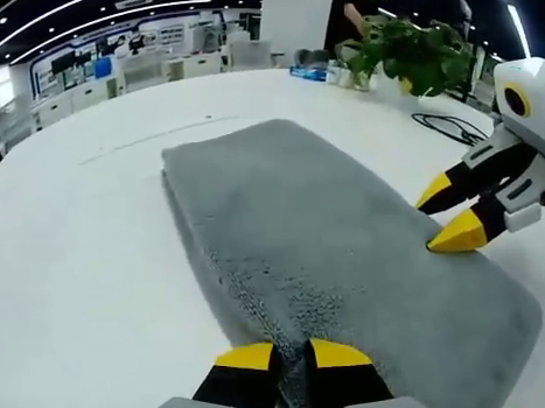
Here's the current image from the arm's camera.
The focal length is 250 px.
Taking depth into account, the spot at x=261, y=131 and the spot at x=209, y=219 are 16.0 cm apart.
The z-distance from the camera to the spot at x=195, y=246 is 18.2 cm.
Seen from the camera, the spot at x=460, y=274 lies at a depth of 13.1 cm.
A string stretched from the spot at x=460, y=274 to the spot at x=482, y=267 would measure 3.0 cm.
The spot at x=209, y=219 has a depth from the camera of 17.3 cm.
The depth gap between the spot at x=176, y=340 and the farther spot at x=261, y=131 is 17.2 cm.
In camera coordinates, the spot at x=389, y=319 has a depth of 11.2 cm.
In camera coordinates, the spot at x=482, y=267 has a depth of 13.5 cm.
